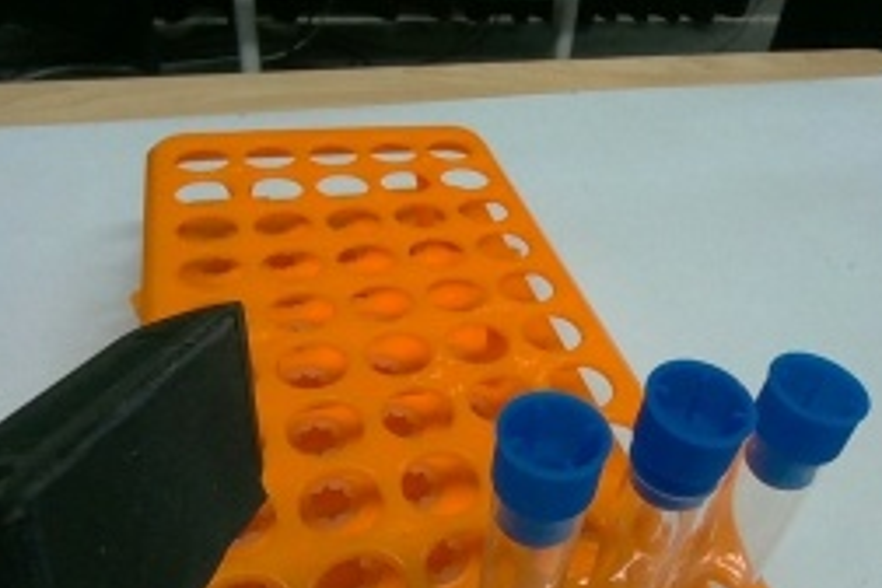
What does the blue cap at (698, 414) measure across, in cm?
About 1.4 centimeters.
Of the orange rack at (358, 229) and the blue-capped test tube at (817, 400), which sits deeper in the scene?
Looks like the orange rack.
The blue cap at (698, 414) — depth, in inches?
Somewhere near 4.4 inches.
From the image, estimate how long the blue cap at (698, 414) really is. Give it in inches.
About 0.9 inches.
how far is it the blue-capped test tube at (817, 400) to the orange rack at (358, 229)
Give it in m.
It's about 0.179 meters.
